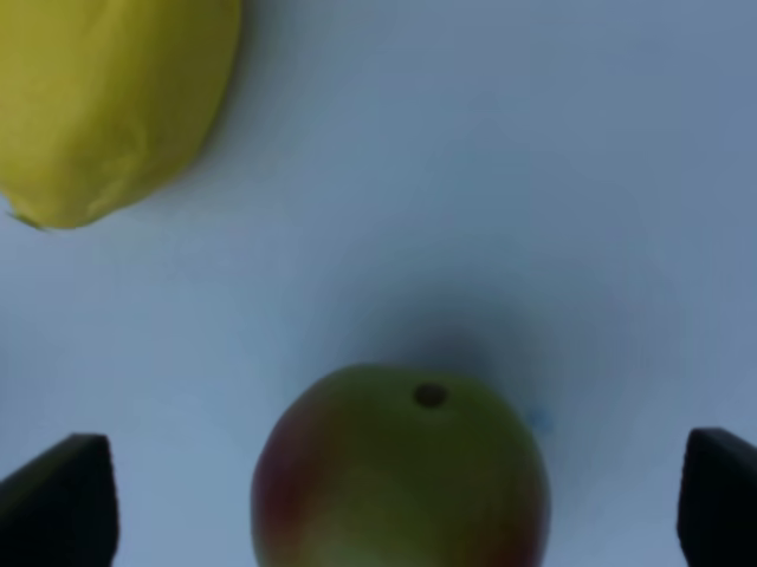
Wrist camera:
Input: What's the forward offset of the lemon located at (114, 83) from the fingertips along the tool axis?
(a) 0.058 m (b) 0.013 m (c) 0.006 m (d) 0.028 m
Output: (a)
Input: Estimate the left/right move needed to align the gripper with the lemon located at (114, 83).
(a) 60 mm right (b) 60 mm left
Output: (b)
